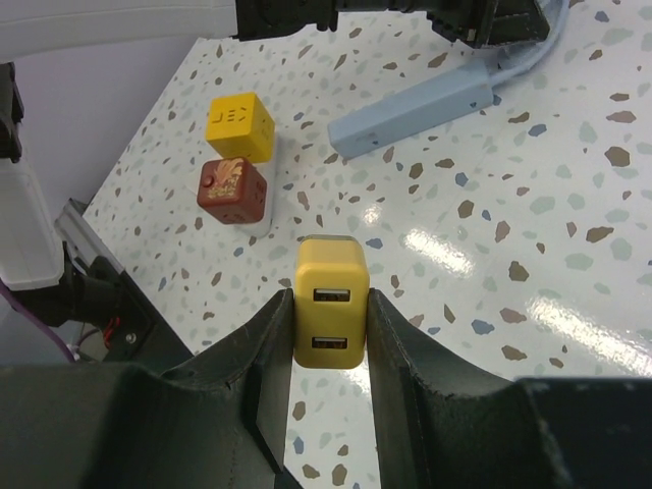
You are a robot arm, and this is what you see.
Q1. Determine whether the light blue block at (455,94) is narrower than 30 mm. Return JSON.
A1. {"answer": false}

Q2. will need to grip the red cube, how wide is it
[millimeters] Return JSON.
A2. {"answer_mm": 75}

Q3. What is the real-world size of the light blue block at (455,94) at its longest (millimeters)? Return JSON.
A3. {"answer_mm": 170}

